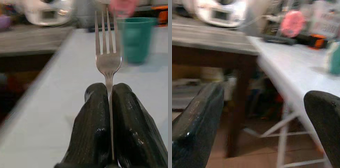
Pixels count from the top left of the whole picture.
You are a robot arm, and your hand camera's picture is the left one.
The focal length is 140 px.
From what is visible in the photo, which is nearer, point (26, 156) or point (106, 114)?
point (106, 114)

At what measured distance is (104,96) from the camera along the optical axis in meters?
0.078

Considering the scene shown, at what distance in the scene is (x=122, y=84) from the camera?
0.090 metres

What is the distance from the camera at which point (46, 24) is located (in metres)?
0.834

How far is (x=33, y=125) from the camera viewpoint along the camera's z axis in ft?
0.619

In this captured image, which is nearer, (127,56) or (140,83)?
(140,83)

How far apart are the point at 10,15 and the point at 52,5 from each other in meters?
0.373

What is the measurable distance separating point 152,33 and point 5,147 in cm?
30.2

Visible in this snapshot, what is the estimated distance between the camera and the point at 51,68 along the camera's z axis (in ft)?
1.101

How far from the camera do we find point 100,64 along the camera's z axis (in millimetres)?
120

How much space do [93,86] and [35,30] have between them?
772 mm

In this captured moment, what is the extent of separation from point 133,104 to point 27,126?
160mm

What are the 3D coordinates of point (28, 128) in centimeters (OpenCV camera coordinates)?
(-7.0, 5.6, 18.4)

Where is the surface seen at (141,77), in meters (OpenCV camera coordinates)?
(0.108, -0.012, 0.261)

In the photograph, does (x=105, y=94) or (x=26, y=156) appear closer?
(x=105, y=94)

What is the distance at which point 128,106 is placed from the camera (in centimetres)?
6.7

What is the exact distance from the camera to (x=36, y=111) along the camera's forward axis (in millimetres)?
210
